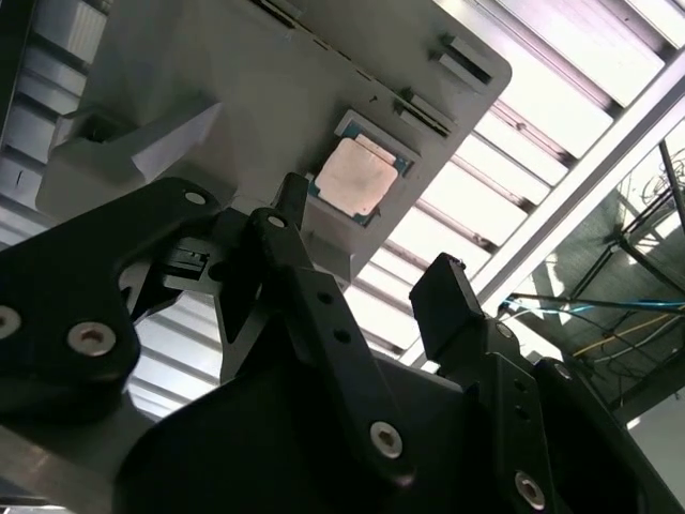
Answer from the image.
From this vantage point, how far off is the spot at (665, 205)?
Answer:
Estimated at 47.0in.
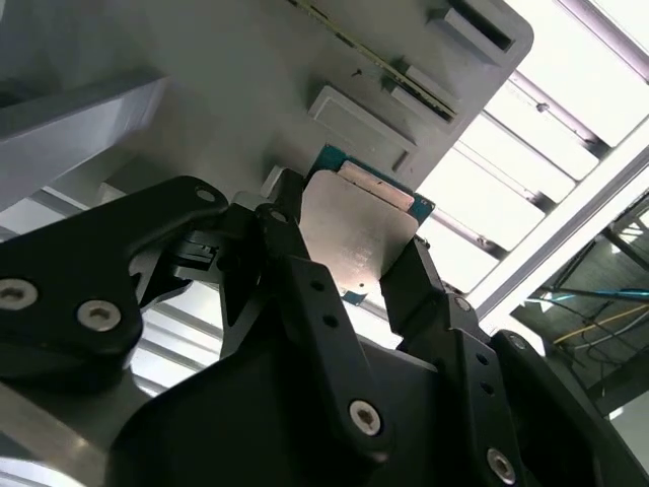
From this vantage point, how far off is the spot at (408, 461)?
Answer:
Estimated at 2.7in.
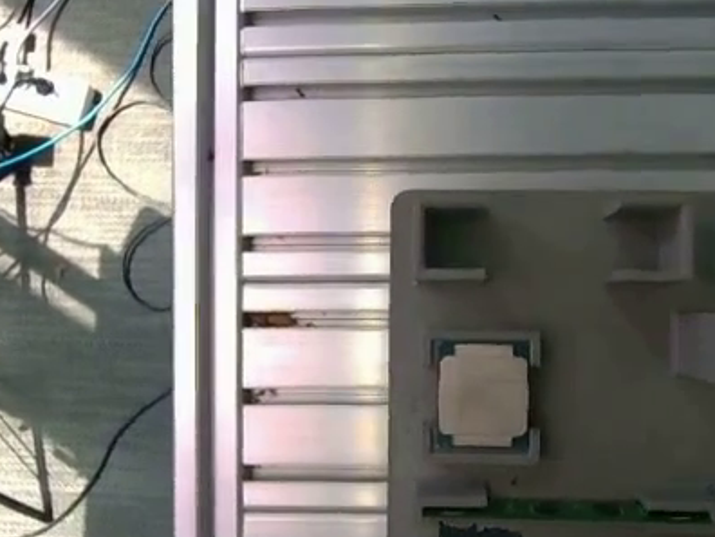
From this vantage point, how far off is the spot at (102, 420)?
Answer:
Estimated at 50.4in.
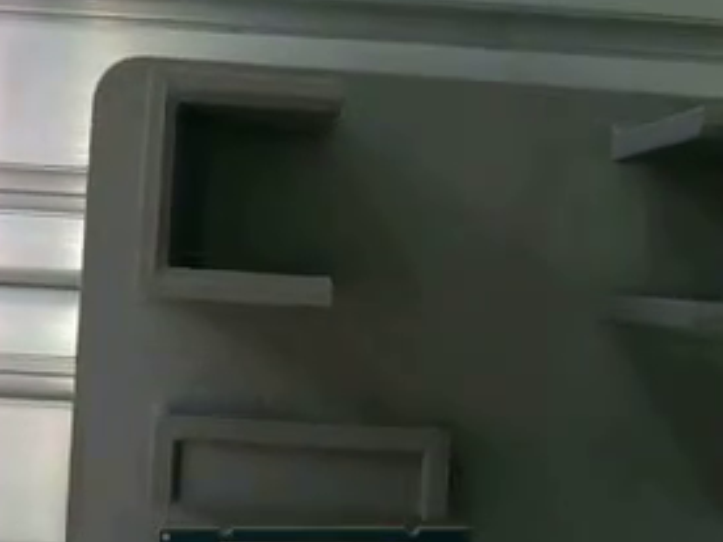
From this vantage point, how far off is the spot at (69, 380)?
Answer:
Estimated at 8.4in.
